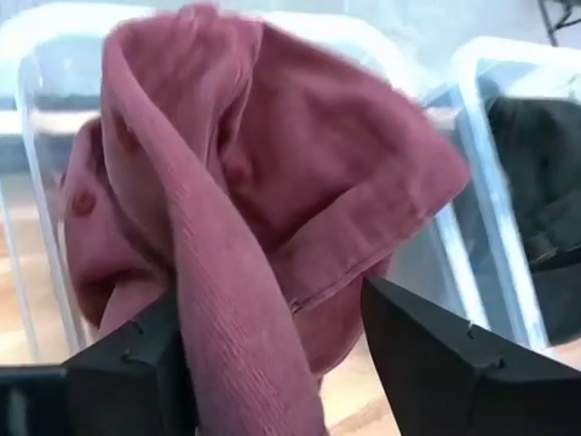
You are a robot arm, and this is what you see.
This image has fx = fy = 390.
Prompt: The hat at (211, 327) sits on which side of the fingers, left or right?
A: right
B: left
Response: B

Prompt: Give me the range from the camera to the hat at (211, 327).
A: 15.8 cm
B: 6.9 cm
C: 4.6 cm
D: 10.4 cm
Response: B

